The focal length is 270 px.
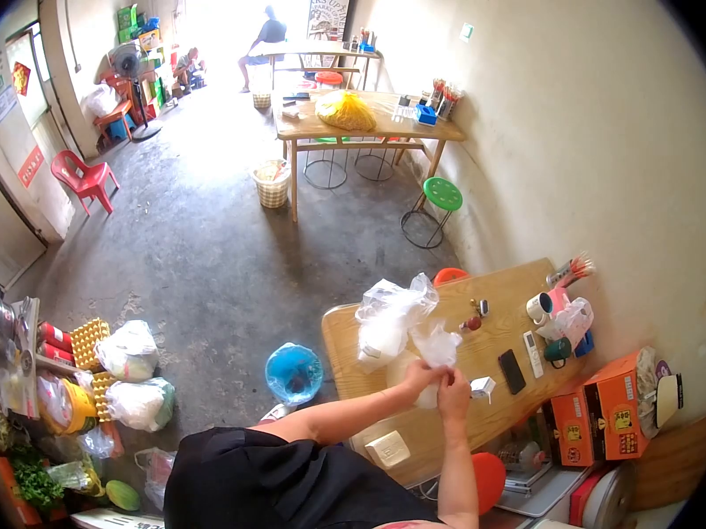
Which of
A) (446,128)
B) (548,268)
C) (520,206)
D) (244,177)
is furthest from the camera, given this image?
(244,177)

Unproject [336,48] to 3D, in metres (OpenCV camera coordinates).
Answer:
(-0.136, -2.173, 2.084)

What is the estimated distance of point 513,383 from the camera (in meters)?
0.772

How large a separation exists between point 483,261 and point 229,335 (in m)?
1.629

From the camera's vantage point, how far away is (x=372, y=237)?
1870 millimetres

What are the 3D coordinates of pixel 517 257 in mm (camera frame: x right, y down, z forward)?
(968, -43, 1384)

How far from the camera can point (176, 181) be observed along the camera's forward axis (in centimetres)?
175.7

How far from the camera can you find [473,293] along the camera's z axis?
94.2 cm

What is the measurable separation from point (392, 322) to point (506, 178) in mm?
1211

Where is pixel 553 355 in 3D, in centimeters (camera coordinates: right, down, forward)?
(78.3, 34.7, 79.8)

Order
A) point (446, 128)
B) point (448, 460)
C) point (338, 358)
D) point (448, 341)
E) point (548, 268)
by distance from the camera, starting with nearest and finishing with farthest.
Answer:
1. point (448, 460)
2. point (448, 341)
3. point (338, 358)
4. point (548, 268)
5. point (446, 128)

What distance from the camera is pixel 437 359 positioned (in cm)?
55.6

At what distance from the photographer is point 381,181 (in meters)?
2.143

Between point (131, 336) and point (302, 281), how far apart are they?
1095 mm

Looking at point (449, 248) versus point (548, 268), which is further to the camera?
point (449, 248)

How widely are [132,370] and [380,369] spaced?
4.099 ft

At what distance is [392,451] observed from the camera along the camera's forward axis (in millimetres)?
584

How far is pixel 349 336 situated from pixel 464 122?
61.09 inches

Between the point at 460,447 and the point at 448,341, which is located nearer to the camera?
the point at 460,447

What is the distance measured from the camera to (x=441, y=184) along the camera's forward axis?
5.386 feet

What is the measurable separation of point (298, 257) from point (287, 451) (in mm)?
1506

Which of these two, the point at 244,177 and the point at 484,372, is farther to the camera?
the point at 244,177

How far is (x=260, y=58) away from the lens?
2.095 metres
